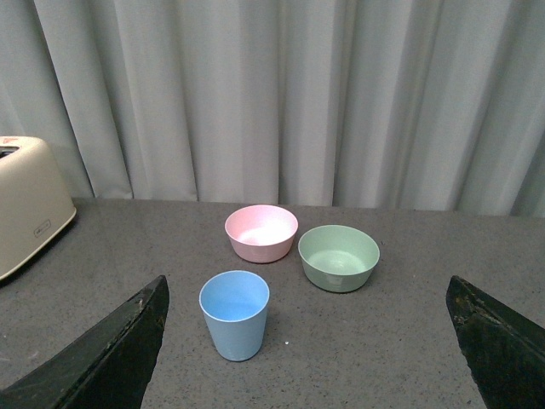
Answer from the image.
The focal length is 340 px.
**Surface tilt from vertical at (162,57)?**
3°

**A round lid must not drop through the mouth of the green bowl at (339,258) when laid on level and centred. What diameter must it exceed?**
4.6 inches

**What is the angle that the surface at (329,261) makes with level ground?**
2°

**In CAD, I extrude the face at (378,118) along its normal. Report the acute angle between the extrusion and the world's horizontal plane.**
1°

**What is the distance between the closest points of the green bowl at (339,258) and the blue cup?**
3.8 inches

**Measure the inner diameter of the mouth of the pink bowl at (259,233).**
4.6 inches

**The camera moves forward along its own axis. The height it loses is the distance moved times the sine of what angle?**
30°

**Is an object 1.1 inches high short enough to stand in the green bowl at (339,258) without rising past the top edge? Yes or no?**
yes

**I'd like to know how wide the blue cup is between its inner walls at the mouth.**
2.8 inches

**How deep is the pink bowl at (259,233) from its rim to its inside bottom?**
1.5 inches

